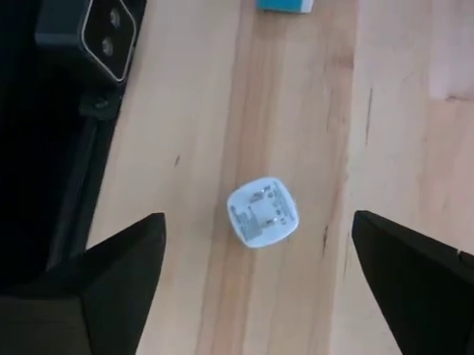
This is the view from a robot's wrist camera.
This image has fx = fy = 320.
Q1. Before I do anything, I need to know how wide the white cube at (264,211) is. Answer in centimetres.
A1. approx. 3.0 cm

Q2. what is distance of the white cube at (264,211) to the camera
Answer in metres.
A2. approx. 0.148 m

